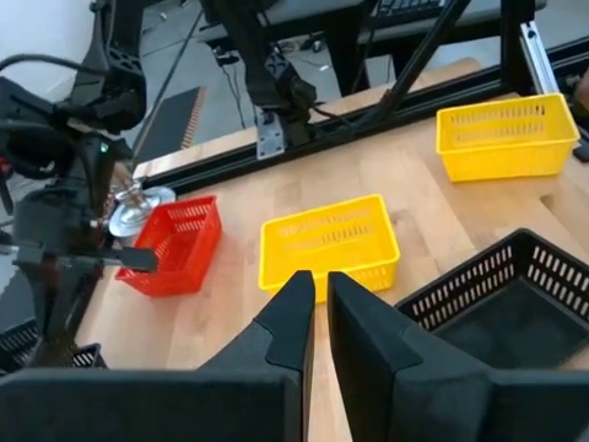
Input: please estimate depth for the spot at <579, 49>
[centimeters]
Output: 67.4
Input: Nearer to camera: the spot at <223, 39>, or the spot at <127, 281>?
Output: spot at <127, 281>
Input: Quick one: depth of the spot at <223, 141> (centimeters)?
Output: 85.4
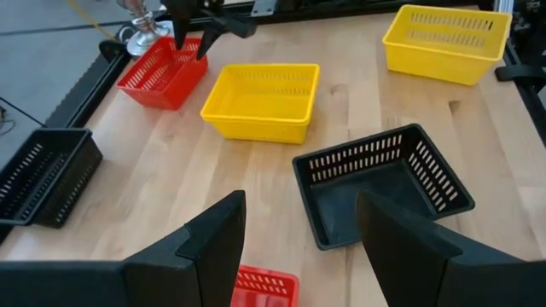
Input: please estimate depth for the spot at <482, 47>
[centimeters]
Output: 43.1
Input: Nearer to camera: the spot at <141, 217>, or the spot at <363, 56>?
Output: spot at <141, 217>
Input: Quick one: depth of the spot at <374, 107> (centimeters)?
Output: 41.9
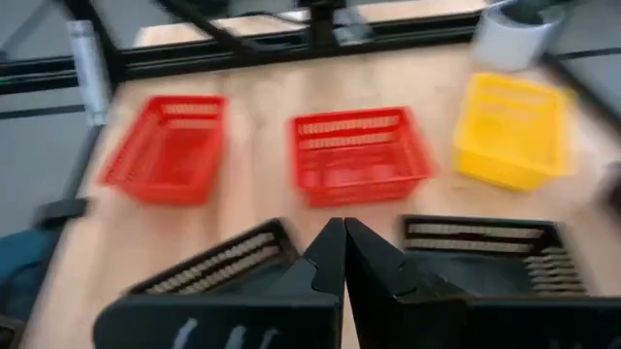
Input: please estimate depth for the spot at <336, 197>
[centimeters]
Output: 35.4
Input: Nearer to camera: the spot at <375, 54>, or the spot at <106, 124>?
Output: spot at <106, 124>
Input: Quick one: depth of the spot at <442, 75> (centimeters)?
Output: 51.3
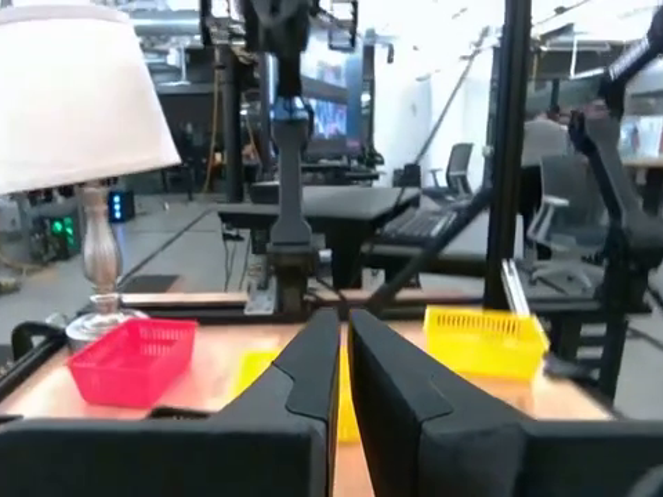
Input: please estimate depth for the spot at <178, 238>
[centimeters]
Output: 519.1
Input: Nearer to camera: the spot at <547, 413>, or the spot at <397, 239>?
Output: spot at <547, 413>
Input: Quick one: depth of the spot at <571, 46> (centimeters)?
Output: 473.0
